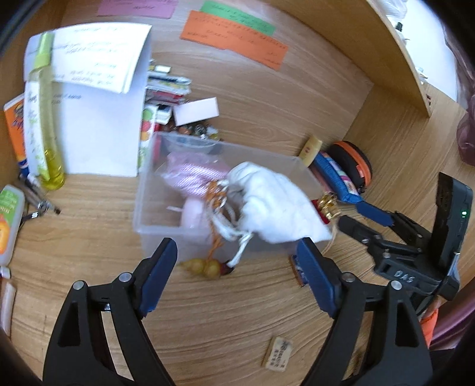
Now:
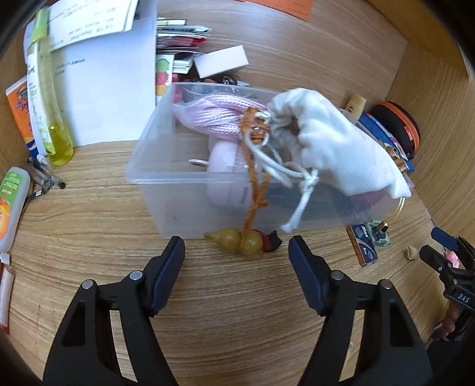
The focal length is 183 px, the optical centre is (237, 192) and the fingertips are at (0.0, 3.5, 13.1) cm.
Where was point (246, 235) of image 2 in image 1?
[208, 263]
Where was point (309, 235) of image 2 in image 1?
[256, 262]
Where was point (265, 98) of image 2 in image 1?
[230, 152]
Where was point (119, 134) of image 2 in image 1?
[105, 169]
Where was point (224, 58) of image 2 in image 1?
[199, 109]
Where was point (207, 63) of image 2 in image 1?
[183, 114]
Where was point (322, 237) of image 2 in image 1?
[267, 264]
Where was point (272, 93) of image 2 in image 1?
[235, 146]
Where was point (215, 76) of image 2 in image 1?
[189, 124]
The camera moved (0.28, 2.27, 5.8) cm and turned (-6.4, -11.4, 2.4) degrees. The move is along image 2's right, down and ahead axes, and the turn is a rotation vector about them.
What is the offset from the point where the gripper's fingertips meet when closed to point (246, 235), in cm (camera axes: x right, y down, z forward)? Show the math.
Same point in image 1: (208, 263)
Lens distortion: small
Without the rotation = (208, 263) rotated by (6.4, 11.4, -2.4) degrees = (247, 240)
Parallax in y = 240 - 235 = 5 px, too small to triangulate
Estimated depth ≈ 12.4 cm
Right of the camera = (x - centre x) * depth / focal length = (246 - 237) * 12.4 / 183 = 0.6 cm
Down from the camera = (y - centre y) * depth / focal length = (235 - 192) * 12.4 / 183 = 2.9 cm
From the fingertips = (right, down, depth) - fingertips = (0.6, 2.9, 12.4) - (0.0, 3.5, 13.1) = (0.6, -0.6, -0.7) cm
Between the fingers? yes
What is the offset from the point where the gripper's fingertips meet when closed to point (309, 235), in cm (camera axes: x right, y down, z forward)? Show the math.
Same point in image 1: (256, 262)
Lens distortion: too large to triangulate
Estimated depth ≈ 16.4 cm
Right of the camera ≈ 7.0 cm
Down from the camera ≈ 4.2 cm
From the fingertips = (right, down, depth) - fingertips = (7.0, 4.2, 16.4) - (0.0, 3.5, 13.1) = (7.0, 0.7, 3.3) cm
Between the fingers? no
